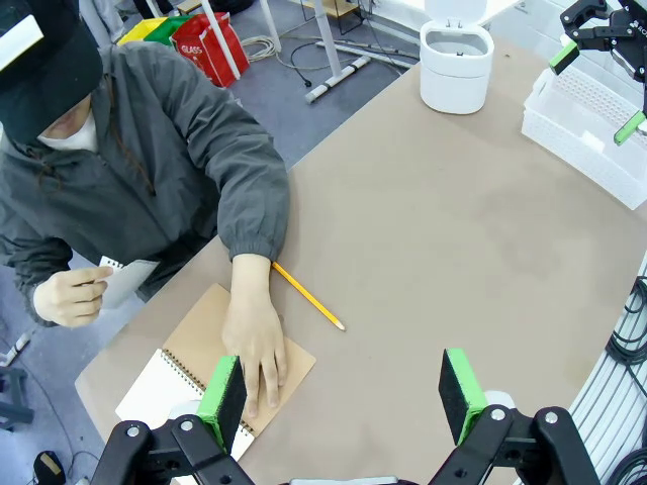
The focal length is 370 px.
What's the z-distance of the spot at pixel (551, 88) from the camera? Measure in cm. 61.7 centimeters
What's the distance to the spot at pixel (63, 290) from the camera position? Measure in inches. 15.2 inches
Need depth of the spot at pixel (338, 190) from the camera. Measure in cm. 60.0 centimeters
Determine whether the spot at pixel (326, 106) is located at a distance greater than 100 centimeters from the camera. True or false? True
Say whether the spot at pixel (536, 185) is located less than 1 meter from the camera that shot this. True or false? True
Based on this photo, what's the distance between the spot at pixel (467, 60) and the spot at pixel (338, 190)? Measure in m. 0.314 meters
